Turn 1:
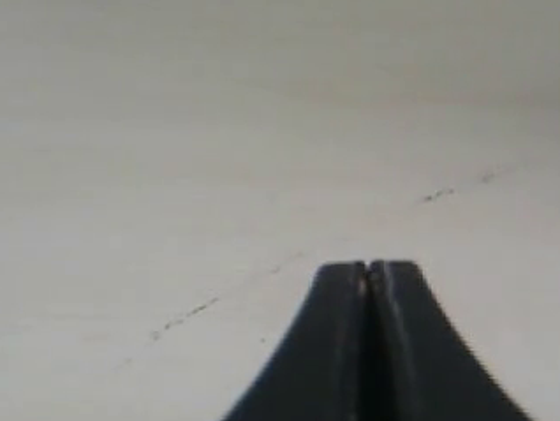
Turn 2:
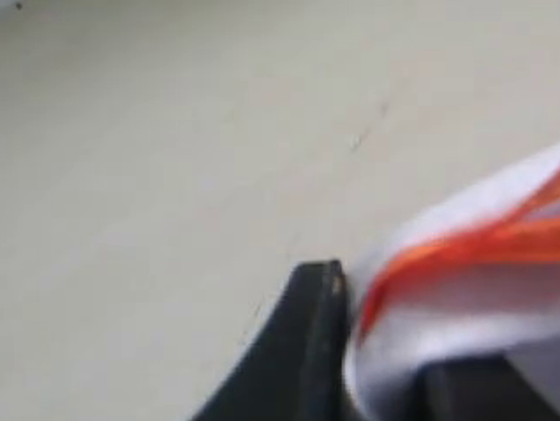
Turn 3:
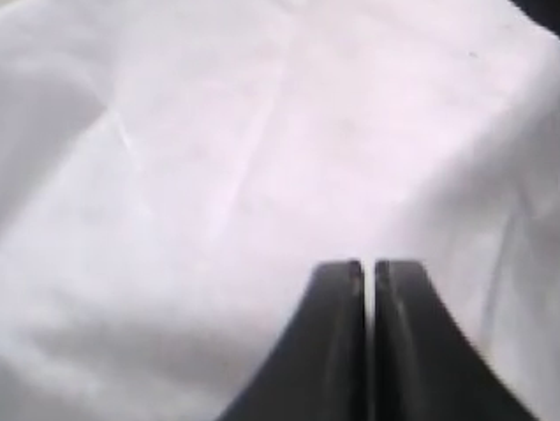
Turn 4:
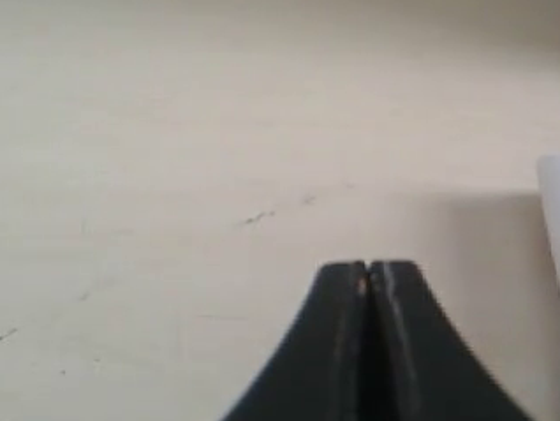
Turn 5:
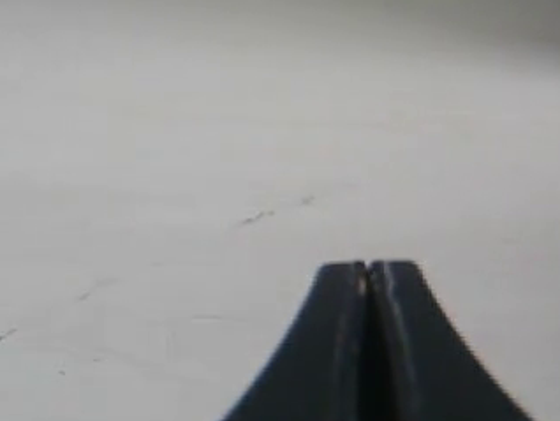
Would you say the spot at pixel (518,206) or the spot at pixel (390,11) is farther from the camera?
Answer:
Comparing the spot at pixel (390,11) and the spot at pixel (518,206), the more distant object is the spot at pixel (390,11).
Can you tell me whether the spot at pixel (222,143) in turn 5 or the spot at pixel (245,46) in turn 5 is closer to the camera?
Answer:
Between the spot at pixel (222,143) in turn 5 and the spot at pixel (245,46) in turn 5, the one more in the foreground is the spot at pixel (222,143) in turn 5.
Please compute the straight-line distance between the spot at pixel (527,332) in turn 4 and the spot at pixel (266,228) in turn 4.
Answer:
The estimated distance from the spot at pixel (266,228) in turn 4 to the spot at pixel (527,332) in turn 4 is 0.119 meters.
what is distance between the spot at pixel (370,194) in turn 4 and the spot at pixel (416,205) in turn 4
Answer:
Straight-line distance, the spot at pixel (370,194) in turn 4 to the spot at pixel (416,205) in turn 4: 0.022 meters.
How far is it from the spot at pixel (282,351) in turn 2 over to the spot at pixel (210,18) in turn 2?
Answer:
Between the spot at pixel (282,351) in turn 2 and the spot at pixel (210,18) in turn 2, the distance is 0.580 meters.
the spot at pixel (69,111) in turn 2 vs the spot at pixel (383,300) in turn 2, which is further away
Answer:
From the camera's viewpoint, the farther of the spot at pixel (69,111) in turn 2 and the spot at pixel (383,300) in turn 2 is the spot at pixel (69,111) in turn 2.
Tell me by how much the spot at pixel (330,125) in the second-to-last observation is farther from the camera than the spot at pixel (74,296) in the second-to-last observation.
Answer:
Behind the spot at pixel (74,296) in the second-to-last observation, at a greater camera distance, sits the spot at pixel (330,125) in the second-to-last observation, by 0.086 meters.
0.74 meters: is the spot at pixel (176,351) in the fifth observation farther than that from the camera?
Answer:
no
